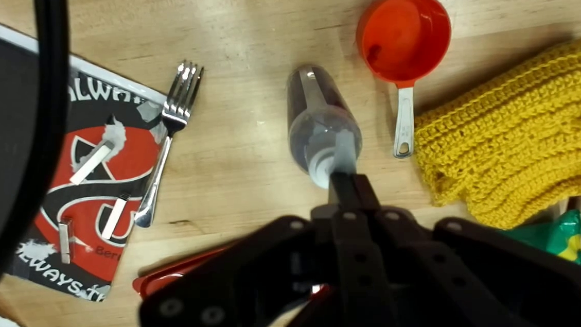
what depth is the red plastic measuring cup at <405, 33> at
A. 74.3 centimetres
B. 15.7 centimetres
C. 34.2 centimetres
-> C
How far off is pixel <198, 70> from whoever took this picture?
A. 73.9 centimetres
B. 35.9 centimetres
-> B
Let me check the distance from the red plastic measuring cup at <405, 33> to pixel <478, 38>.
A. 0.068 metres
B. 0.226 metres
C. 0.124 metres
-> A
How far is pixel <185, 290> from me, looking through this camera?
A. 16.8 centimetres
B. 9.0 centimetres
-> B
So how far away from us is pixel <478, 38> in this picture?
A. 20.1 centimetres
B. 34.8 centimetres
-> B
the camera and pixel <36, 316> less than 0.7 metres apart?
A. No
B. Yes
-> B
